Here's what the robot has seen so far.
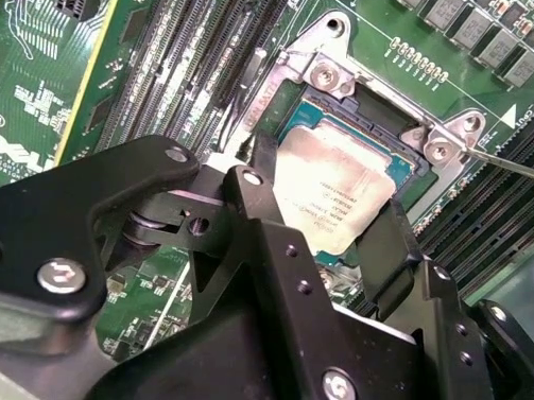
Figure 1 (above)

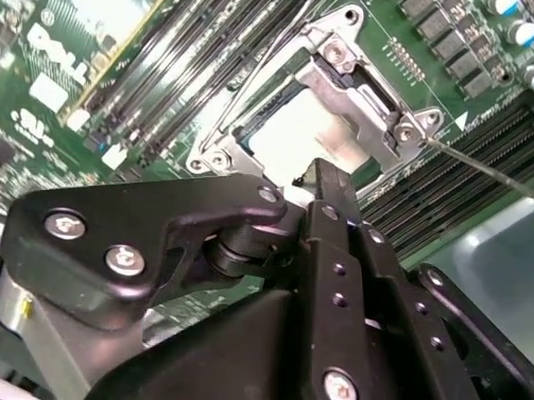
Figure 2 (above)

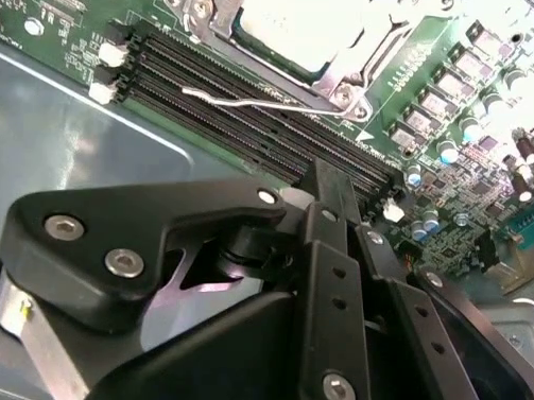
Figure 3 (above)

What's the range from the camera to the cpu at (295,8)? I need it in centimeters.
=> 16.6
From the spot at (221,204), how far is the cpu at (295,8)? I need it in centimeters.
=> 10.1
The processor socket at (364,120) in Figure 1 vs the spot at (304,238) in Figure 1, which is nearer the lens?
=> spot at (304,238) in Figure 1
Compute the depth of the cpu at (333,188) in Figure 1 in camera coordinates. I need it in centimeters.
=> 14.7
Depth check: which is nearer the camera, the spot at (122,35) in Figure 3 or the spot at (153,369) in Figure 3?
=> spot at (153,369) in Figure 3
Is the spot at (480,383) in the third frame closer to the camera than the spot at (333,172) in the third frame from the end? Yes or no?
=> Yes.
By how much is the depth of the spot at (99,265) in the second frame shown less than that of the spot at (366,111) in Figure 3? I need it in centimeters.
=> 12.3
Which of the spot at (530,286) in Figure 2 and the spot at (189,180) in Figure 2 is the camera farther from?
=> spot at (530,286) in Figure 2
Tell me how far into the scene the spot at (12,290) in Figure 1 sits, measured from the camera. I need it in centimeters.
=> 6.0
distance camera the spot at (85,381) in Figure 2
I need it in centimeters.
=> 6.5
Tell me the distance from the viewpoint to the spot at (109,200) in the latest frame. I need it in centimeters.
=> 8.8
